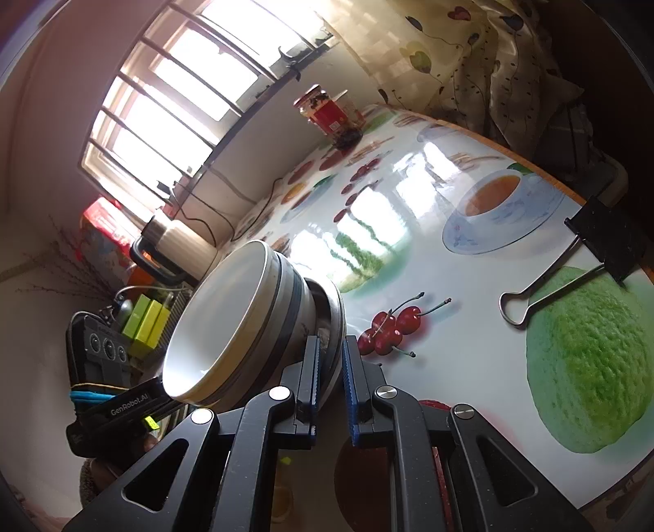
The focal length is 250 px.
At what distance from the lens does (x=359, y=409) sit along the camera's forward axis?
2.81 inches

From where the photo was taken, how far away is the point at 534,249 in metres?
0.10

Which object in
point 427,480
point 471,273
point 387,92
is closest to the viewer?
point 427,480

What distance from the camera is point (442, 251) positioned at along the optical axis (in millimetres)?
155

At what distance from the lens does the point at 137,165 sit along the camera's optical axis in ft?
2.12

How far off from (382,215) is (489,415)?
19.1cm

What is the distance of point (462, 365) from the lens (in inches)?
4.16

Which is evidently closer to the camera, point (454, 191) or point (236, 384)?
point (236, 384)

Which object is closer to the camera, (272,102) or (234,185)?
(272,102)

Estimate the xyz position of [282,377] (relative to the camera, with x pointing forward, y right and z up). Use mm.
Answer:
(88, -16, -37)

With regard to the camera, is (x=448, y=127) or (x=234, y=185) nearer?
(x=448, y=127)

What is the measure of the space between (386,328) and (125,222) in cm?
99.9

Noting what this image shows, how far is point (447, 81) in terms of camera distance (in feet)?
1.12

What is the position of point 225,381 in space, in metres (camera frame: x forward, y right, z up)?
(0.099, -0.045, -0.046)

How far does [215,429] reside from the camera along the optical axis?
0.06 m

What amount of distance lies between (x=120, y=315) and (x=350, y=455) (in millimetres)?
831

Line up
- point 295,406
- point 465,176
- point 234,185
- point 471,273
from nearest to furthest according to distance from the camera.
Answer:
point 295,406
point 471,273
point 465,176
point 234,185

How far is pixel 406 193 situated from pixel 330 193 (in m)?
0.16

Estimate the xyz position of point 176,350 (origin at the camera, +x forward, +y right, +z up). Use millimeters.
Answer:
(153, -108, -52)

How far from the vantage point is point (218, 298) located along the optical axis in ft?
0.59

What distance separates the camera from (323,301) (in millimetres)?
152

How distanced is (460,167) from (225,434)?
239mm

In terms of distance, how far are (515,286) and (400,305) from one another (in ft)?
0.24
